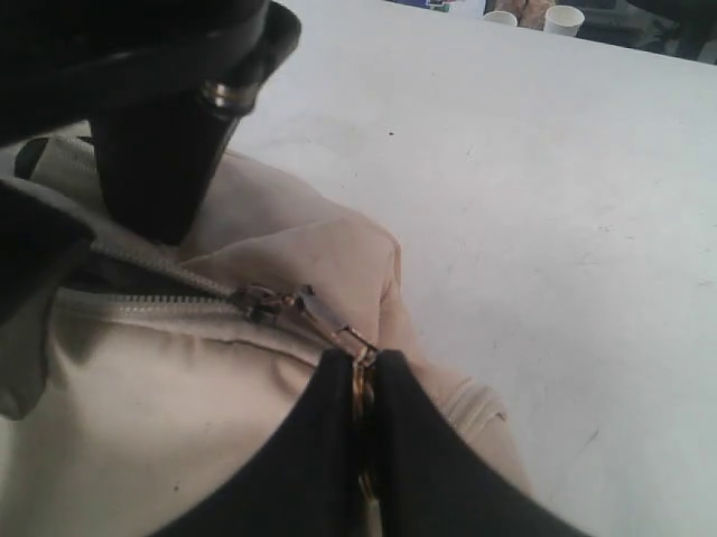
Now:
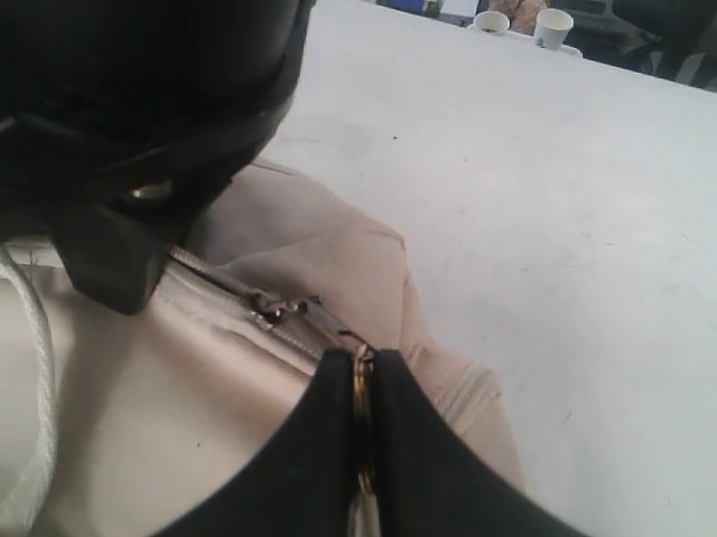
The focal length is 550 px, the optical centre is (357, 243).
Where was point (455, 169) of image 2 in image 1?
[456, 165]
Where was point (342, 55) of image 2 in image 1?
[335, 50]
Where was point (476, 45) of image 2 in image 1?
[478, 35]
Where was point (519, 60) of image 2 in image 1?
[524, 49]
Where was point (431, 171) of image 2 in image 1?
[431, 168]
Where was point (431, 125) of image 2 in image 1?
[431, 120]
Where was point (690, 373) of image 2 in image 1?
out of view
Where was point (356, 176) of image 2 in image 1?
[350, 175]
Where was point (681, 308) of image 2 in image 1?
out of view
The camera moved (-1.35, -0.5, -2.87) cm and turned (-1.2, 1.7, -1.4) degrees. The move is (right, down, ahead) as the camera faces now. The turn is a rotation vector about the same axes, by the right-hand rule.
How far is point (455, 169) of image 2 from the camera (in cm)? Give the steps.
In image 1: (456, 165)
Lens distortion: small
Without the rotation = (456, 165) rotated by (1.2, -1.7, 1.4) degrees = (442, 156)
Shift in x = 442 - 455 = -13 px
Pixels from centre = 442 - 357 = 85 px
Depth = (focal length · move right - pixels from centre · move ahead) / shift = (550 · (-1.35) - 85 · (-2.87)) / (-13) = (-742.5 - (-243.95)) / (-13) = -498.55 / (-13) = 38.4 cm
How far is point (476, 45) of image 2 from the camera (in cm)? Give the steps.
In image 1: (478, 35)
Lens distortion: small
Without the rotation = (478, 35) rotated by (1.2, -1.7, 1.4) degrees = (467, 26)
Shift in y = 26 - 45 = -19 px
Pixels from centre = 26 - 243 = -217 px
Depth = (focal length · move down - pixels from centre · move ahead) / shift = (550 · (-0.5) - (-217) · (-2.87)) / (-19) = (-275 - 622.79) / (-19) = -897.79 / (-19) = 47.3 cm
